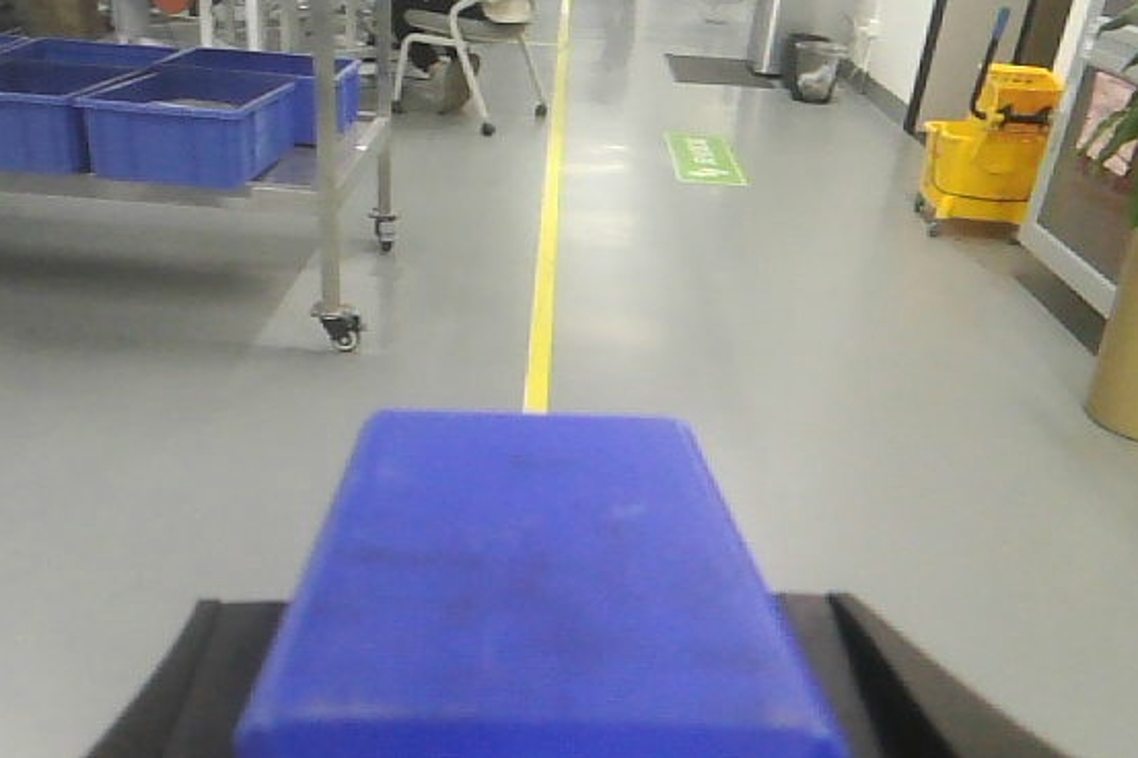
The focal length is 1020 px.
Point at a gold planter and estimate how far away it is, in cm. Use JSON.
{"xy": [1134, 400], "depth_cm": 218.3}
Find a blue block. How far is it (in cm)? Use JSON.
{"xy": [536, 701], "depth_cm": 7.5}
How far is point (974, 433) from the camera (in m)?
2.217
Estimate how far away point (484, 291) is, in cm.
280.6
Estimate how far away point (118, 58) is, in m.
2.533
